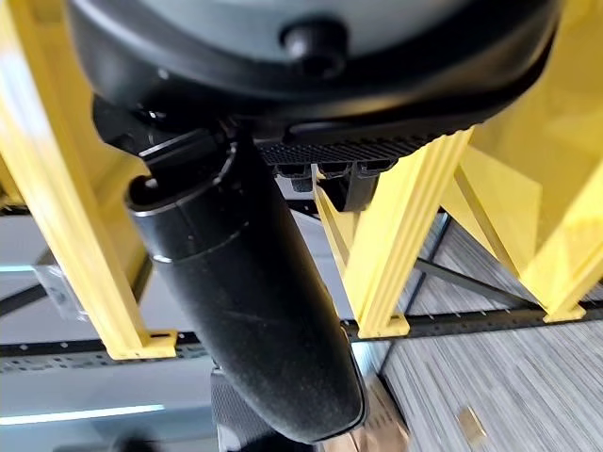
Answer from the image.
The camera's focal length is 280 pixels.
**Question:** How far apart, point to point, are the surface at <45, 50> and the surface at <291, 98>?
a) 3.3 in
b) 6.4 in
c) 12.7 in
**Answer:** c

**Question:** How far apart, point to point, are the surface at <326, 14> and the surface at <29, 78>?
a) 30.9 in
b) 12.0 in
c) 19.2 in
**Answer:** b

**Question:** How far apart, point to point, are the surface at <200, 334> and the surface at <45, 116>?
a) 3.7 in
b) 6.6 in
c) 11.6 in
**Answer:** c

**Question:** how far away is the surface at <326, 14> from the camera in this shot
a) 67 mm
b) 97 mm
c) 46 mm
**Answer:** c

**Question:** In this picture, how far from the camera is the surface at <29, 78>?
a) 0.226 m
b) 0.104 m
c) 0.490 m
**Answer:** a

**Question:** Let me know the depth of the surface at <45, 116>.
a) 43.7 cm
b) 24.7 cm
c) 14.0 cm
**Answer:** b

